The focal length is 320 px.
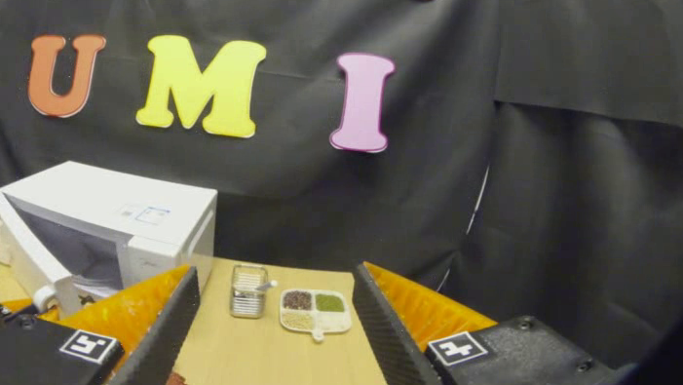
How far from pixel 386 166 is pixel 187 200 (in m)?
0.56

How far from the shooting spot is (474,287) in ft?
3.13

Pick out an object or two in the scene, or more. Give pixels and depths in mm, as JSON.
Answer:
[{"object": "microwave", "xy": [108, 229], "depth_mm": 383}]

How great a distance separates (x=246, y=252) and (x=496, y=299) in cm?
82.2

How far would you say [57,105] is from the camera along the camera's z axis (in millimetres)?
630

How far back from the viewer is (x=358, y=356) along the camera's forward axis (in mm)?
547

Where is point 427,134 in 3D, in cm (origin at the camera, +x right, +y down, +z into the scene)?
(26.3, -18.5, 90.0)

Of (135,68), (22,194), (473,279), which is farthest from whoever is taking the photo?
(473,279)

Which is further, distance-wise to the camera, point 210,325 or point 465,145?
point 465,145

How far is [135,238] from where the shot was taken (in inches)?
15.37

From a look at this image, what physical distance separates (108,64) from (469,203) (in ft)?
4.11

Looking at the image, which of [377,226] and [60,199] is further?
[377,226]

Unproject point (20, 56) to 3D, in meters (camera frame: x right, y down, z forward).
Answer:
(-1.042, -0.480, 0.503)

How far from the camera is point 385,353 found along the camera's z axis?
106 millimetres

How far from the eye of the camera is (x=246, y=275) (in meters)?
0.64

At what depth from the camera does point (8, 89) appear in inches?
20.76

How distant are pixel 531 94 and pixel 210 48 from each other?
0.96m

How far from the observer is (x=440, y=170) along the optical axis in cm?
93.9
